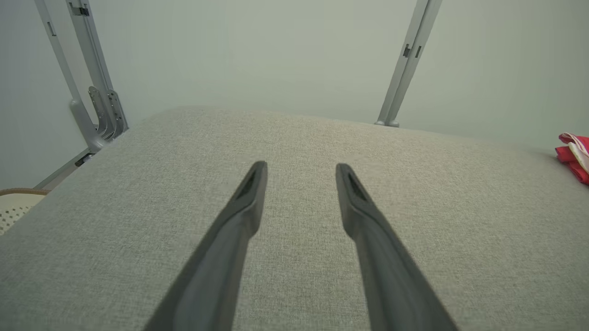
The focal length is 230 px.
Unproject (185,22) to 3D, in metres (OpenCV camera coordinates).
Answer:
(-0.313, -0.395, 0.645)

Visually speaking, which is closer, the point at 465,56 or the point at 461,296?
the point at 461,296

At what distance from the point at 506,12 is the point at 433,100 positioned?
0.300 metres

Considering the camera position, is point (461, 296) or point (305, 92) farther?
point (305, 92)

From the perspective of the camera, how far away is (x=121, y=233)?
213 mm

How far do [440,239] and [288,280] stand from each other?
169 mm

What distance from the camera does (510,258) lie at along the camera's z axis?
0.740ft

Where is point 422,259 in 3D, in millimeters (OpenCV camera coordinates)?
(128, 101, 217)

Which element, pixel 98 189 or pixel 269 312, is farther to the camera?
pixel 98 189

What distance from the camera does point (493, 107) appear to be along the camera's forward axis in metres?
0.755

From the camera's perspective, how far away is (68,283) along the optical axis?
0.174 meters

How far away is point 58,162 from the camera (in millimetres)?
625

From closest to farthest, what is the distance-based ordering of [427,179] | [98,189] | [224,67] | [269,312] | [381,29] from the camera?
1. [269,312]
2. [98,189]
3. [427,179]
4. [381,29]
5. [224,67]

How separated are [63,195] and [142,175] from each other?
0.088 meters

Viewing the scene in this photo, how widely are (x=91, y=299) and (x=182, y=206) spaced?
4.11 inches

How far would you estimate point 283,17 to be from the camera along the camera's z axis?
2.071 ft

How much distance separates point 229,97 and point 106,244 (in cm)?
63.4

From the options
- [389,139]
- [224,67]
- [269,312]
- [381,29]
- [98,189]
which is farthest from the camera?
[224,67]

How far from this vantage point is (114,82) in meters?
0.745

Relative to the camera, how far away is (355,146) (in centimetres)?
37.1

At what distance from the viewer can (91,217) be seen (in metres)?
0.226

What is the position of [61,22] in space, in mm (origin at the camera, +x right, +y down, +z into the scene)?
(-644, -380, 586)

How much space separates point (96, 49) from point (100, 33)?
4.9 cm
